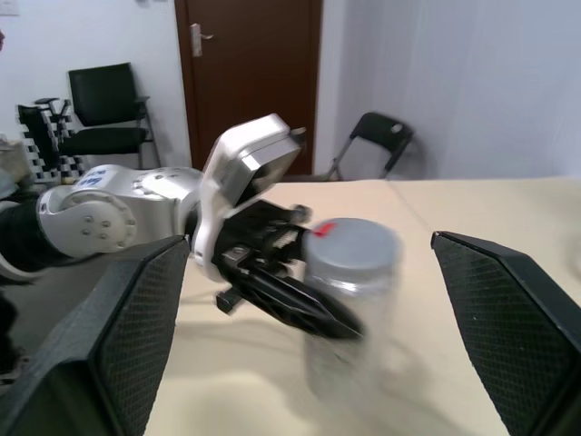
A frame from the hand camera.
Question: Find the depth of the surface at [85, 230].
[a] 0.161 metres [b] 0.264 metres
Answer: [b]

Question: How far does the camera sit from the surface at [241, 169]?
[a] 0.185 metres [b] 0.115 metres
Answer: [a]

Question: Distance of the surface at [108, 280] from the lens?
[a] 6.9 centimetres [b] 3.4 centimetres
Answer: [a]

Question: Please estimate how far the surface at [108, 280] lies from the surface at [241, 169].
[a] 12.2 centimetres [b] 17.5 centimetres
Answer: [a]

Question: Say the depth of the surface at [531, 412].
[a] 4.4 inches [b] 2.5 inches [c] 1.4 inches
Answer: [b]

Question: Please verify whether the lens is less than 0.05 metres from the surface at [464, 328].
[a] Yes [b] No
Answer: [b]

